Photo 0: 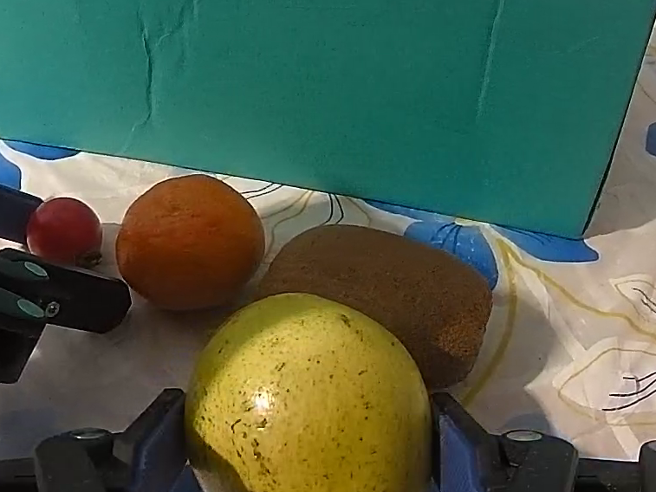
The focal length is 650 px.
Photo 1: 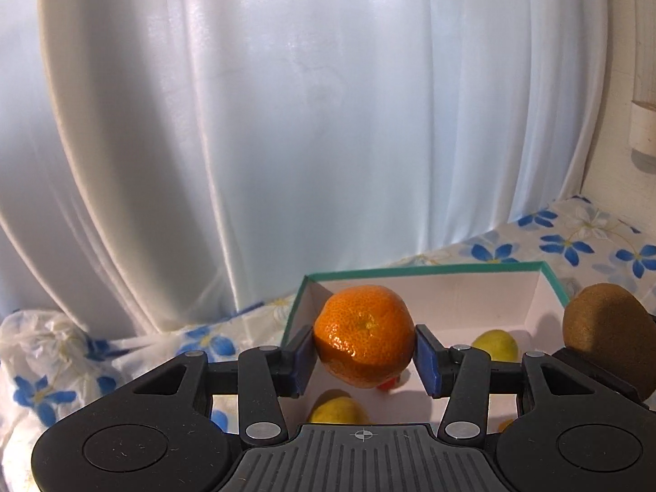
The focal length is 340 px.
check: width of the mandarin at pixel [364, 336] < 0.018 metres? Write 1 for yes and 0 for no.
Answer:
0
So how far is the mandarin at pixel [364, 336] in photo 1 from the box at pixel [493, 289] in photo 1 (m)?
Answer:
approx. 0.305 metres
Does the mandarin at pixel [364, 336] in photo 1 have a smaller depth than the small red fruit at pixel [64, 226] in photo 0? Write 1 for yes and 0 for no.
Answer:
1
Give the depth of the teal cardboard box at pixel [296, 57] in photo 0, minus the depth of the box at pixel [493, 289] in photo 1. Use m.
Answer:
-0.165 metres
